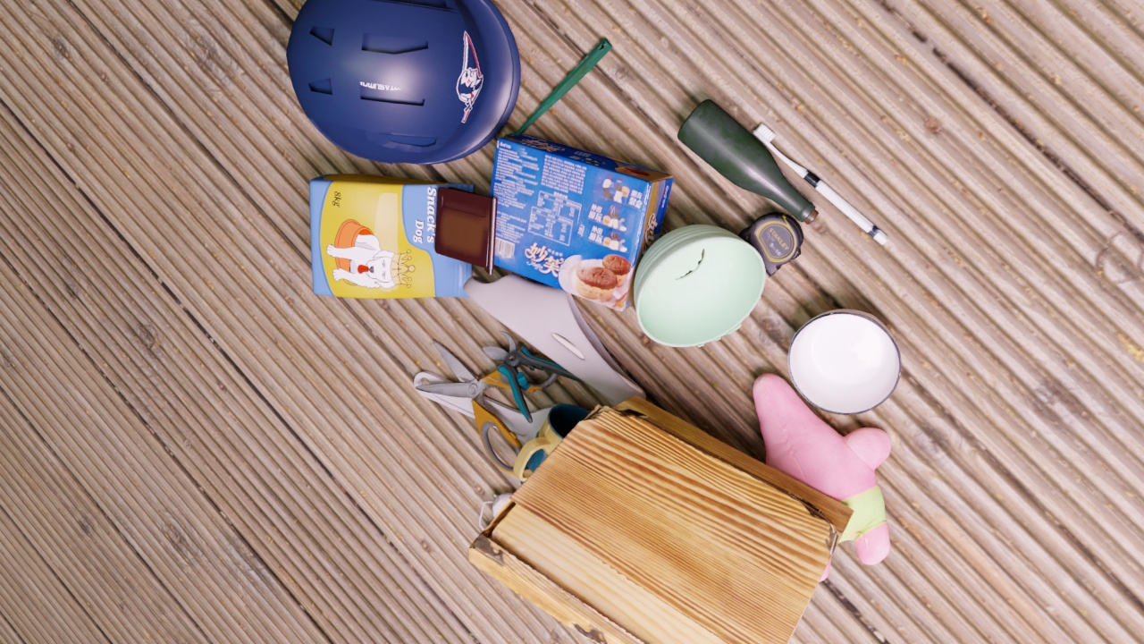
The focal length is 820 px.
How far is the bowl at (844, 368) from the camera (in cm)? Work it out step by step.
Endpoints: (787, 362), (901, 362)
True size ≈ 12.4 cm
Apparent size = 901 − 787 = 114 px
Depth = focal length × true size / apparent size = 820 × 12.4 / 114 = 89.2 cm
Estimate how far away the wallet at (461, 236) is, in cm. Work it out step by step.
Endpoints: (439, 187), (489, 273)
True size ≈ 12.3 cm
Apparent size = √((489 − 439)² + (273 − 187)²) = 99 px
Depth = focal length × true size / apparent size = 820 × 12.3 / 99 = 101.9 cm
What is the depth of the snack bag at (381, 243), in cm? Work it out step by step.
Endpoints: (312, 267), (472, 267)
True size ≈ 21.2 cm
Apparent size = 472 − 312 = 160 px
Depth = focal length × true size / apparent size = 820 × 21.2 / 160 = 108.7 cm
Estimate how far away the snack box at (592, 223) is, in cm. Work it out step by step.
Endpoints: (490, 181), (661, 230)
True size ≈ 21.0 cm
Apparent size = √((661 − 490)² + (230 − 181)²) = 178 px
Depth = focal length × true size / apparent size = 820 × 21.0 / 178 = 96.7 cm
